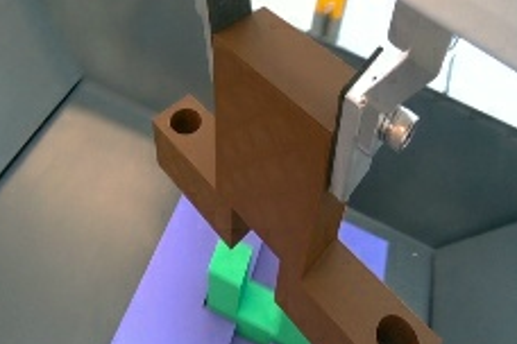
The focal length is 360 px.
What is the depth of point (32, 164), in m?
0.446
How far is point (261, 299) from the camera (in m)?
0.338
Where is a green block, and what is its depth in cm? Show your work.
Location: (227, 268)
Edges: (209, 275), (243, 282)
Apparent size = √((243 − 209)² + (282 − 275)²) = 35 px
True size ≈ 2.9 cm
Distance = focal length × true size ÷ apparent size = 360 × 2.9 ÷ 35 = 29.8 cm
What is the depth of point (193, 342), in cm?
32.1
